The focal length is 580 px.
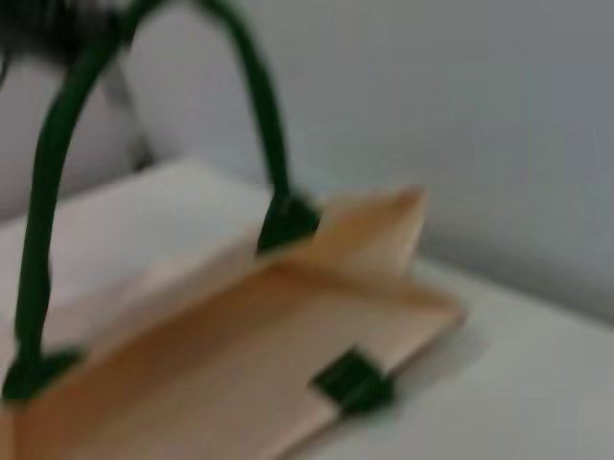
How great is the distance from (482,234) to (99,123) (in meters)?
0.66

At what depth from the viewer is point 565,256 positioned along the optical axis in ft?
1.50

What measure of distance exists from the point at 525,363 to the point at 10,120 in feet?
2.57

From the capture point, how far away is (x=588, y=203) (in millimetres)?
431

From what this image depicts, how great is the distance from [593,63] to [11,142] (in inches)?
30.76

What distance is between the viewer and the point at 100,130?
92.1 cm

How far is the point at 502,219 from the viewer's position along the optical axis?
0.49 metres

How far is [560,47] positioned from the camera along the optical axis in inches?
15.40

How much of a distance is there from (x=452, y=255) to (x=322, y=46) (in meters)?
0.23

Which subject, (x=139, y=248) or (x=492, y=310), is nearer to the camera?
(x=492, y=310)

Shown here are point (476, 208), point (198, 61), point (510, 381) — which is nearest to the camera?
point (510, 381)

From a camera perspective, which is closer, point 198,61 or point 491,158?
point 491,158

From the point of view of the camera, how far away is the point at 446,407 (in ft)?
1.13

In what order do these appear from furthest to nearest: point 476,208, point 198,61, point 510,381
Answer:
point 198,61
point 476,208
point 510,381

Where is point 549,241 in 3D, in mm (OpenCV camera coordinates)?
(186, 8, 462)

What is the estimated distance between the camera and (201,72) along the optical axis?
2.484 feet

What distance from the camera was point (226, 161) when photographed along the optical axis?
2.658 feet

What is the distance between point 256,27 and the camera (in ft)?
1.93

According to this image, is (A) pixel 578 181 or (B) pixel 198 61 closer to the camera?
(A) pixel 578 181

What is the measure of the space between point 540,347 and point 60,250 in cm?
52.3

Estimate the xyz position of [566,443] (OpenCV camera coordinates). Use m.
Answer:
(0.133, 0.112, 0.308)

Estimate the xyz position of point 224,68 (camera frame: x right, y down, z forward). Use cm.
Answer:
(-10.8, -19.9, 71.3)

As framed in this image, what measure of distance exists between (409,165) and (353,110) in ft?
0.24
